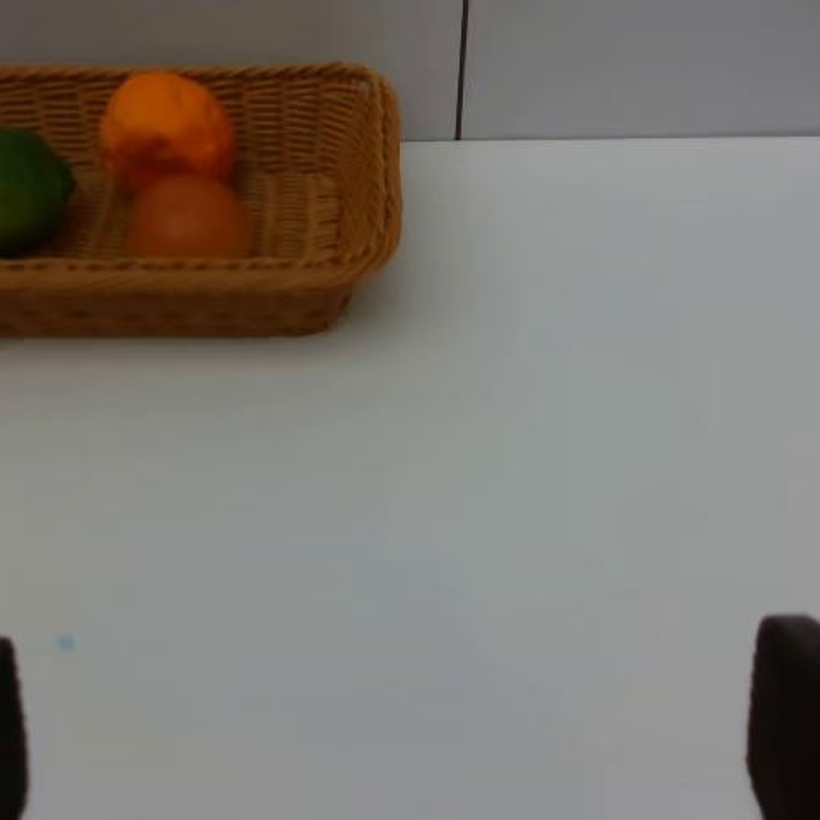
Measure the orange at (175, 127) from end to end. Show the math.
True size ≈ 7.2 cm
Edges: (101, 137), (230, 120)
Size in pixels = √((230 − 101)² + (137 − 120)²) = 130 px
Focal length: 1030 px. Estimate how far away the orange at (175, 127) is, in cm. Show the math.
Depth = focal length × true size / size in pixels = 1030 × 7.2 / 130 = 57.0 cm
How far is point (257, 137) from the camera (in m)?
0.634
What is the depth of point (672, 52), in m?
0.636
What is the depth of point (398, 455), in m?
0.495
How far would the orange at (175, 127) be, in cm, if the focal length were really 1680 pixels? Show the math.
Depth = focal length × true size / size in pixels = 1680 × 7.2 / 130 = 93.0 cm
